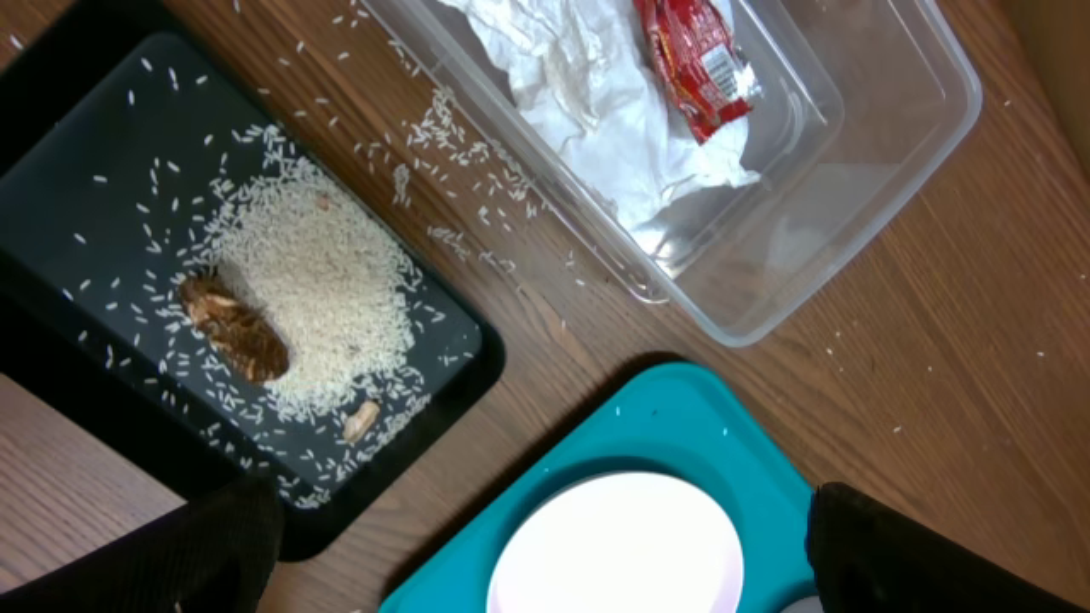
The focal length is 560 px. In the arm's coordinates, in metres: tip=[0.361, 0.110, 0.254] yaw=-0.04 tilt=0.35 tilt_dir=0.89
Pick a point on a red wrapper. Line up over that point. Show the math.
Red wrapper: pixel (702, 67)
Where the gripper would land: (457, 291)
Offset right in the picture ~ 0.142 m
Offset up in the picture ~ 0.134 m
Picture right, in the arm's axes = (cos(yaw), sin(yaw)) = (cos(-0.04), sin(-0.04)) = (0.999, -0.040)
Picture up, in the arm's axes = (-sin(yaw), cos(yaw)) = (0.040, 0.999)
Move = offset right * picture right + offset up * picture up = 0.142 * (0.999, -0.040) + 0.134 * (0.040, 0.999) = (0.147, 0.128) m
New position = tip + move = (0.361, 0.110) + (0.147, 0.128) = (0.508, 0.238) m
Length of the move = sqrt(0.147**2 + 0.128**2) = 0.195 m
Lined up before the move (within 0.02 m)? 0.195 >= 0.02, so no
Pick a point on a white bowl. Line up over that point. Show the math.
White bowl: pixel (625, 547)
Where the gripper would land: (457, 291)
Offset right in the picture ~ 0.117 m
Offset up in the picture ~ -0.187 m
Picture right, in the arm's axes = (cos(yaw), sin(yaw)) = (cos(-0.04), sin(-0.04)) = (0.999, -0.040)
Picture up, in the arm's axes = (-sin(yaw), cos(yaw)) = (0.040, 0.999)
Move = offset right * picture right + offset up * picture up = 0.117 * (0.999, -0.040) + (-0.187) * (0.040, 0.999) = (0.109, -0.191) m
New position = tip + move = (0.361, 0.110) + (0.109, -0.191) = (0.470, -0.081) m
Length of the move = sqrt(0.109**2 + (-0.191)**2) = 0.220 m
Lined up before the move (within 0.02 m)? 0.220 >= 0.02, so no
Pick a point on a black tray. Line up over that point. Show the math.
Black tray: pixel (86, 137)
Where the gripper would land: (457, 291)
Offset right in the picture ~ -0.191 m
Offset up in the picture ~ 0.084 m
Picture right, in the arm's axes = (cos(yaw), sin(yaw)) = (cos(-0.04), sin(-0.04)) = (0.999, -0.040)
Picture up, in the arm's axes = (-sin(yaw), cos(yaw)) = (0.040, 0.999)
Move = offset right * picture right + offset up * picture up = -0.191 * (0.999, -0.040) + 0.084 * (0.040, 0.999) = (-0.187, 0.092) m
New position = tip + move = (0.361, 0.110) + (-0.187, 0.092) = (0.174, 0.202) m
Length of the move = sqrt((-0.187)**2 + 0.092**2) = 0.208 m
Lined up before the move (within 0.02 m)? 0.208 >= 0.02, so no
